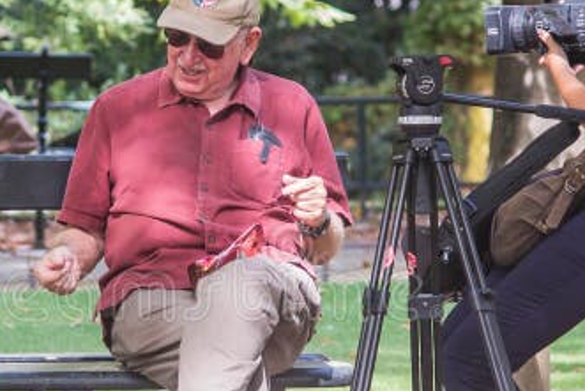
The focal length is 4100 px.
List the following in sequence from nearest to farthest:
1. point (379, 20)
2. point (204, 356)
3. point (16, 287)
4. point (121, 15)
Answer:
point (204, 356) → point (16, 287) → point (121, 15) → point (379, 20)

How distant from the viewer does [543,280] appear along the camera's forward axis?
10996 millimetres

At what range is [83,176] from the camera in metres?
12.0

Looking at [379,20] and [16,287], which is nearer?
[16,287]

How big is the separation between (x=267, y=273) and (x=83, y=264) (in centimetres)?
72

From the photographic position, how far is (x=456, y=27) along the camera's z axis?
46.2 meters

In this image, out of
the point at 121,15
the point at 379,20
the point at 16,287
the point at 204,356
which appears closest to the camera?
the point at 204,356

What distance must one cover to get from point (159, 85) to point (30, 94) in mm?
30766

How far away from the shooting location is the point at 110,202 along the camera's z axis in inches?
477

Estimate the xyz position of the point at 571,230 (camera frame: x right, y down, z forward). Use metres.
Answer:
(0.75, 0.09, 11.03)

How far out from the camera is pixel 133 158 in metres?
11.9

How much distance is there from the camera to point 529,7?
11.3m

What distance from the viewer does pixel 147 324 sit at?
11.7 meters

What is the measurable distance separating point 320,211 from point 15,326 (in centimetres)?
1008

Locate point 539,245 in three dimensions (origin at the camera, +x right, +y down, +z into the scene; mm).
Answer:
(669, 134, 11112)

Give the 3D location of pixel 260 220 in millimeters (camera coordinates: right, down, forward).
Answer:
(-91, 71, 11784)

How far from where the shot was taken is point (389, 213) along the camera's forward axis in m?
10.7

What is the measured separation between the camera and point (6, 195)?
14101 millimetres

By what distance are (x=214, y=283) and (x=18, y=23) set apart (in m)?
31.6

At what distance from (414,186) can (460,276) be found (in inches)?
20.4

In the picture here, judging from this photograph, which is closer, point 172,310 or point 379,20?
point 172,310

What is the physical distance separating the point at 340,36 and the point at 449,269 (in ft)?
132
